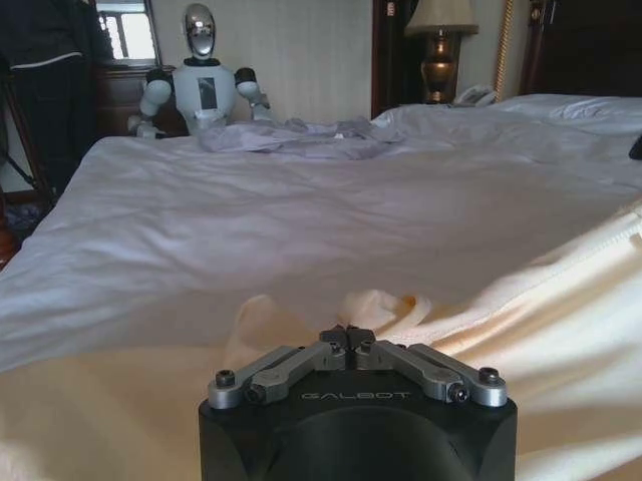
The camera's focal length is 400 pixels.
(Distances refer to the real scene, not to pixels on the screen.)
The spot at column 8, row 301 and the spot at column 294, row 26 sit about 3408 millimetres from each other.
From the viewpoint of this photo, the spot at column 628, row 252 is 268 millimetres away.
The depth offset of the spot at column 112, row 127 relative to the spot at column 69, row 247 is 2099 millimetres.
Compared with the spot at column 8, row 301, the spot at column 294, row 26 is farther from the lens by 2843 millimetres.
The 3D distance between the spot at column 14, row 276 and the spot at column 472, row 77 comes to 2679 millimetres.
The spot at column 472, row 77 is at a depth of 2513 millimetres.
